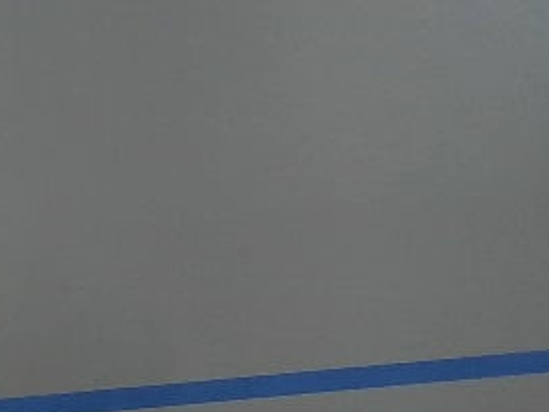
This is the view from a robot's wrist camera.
How far back from the lens is pixel [54, 9]? No need to be exact. Spell it out.
Forty-five centimetres
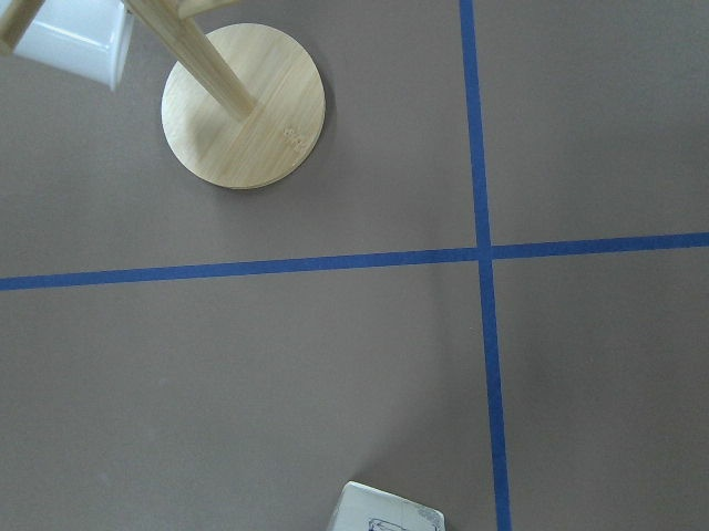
How far back from the lens is pixel [480, 361]? No need to be exact. Spell it out.
Thirty-eight centimetres
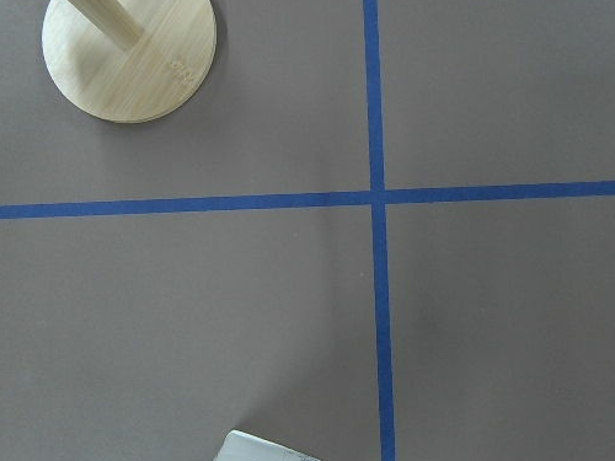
How far back from the lens is pixel [445, 95]? No need to be exact. Spell it out.
Forty centimetres
